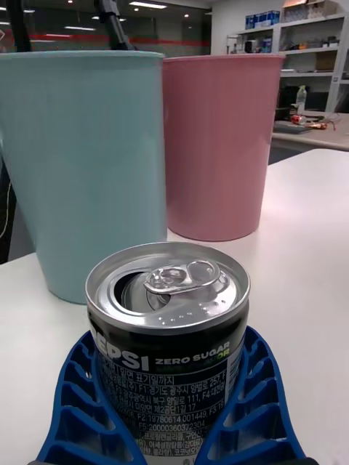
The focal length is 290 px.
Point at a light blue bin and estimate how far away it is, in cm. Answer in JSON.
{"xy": [83, 157], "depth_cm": 21.8}
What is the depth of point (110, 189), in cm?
23.8
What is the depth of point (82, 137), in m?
0.21
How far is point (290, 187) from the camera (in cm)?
57.1
